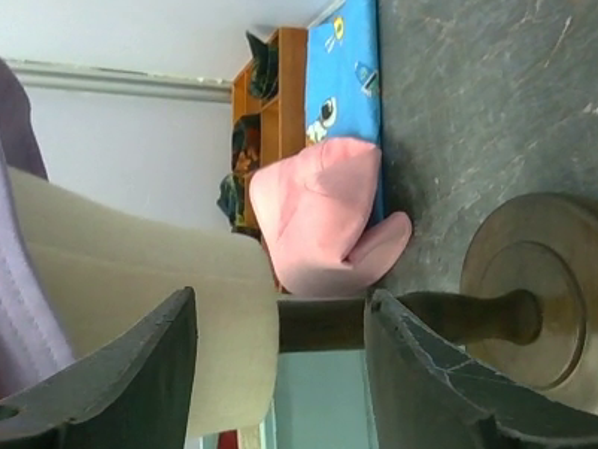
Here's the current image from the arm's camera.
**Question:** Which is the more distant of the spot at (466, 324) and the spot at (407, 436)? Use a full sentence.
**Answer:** Between the spot at (466, 324) and the spot at (407, 436), the greater distance from the camera belongs to the spot at (466, 324).

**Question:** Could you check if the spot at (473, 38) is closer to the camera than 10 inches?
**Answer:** No

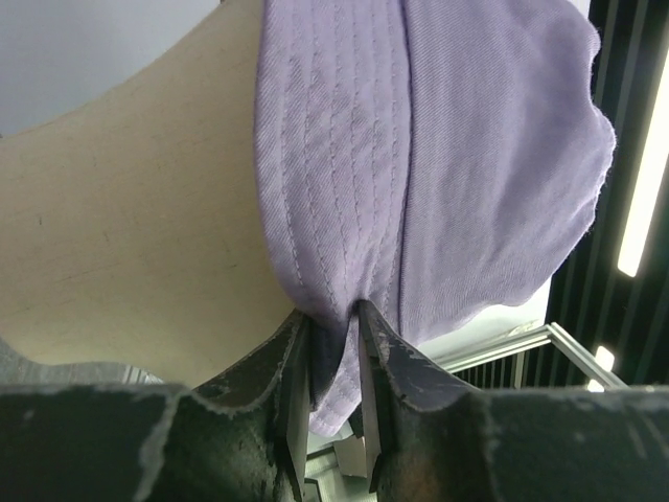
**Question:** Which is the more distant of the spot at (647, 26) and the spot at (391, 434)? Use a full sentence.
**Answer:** Between the spot at (647, 26) and the spot at (391, 434), the greater distance from the camera belongs to the spot at (647, 26).

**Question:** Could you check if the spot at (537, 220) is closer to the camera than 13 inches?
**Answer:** Yes

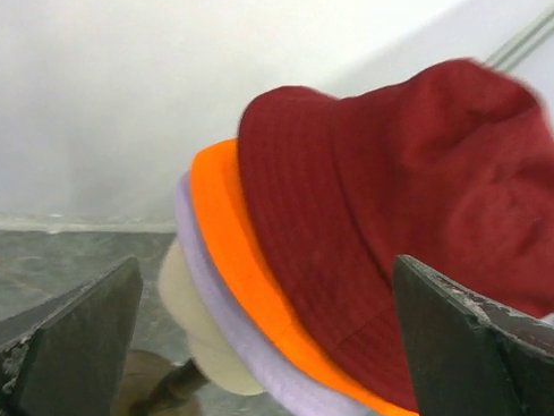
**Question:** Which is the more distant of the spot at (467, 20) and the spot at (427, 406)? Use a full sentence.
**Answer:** Between the spot at (467, 20) and the spot at (427, 406), the greater distance from the camera belongs to the spot at (467, 20).

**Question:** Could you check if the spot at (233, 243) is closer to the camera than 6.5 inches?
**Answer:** No

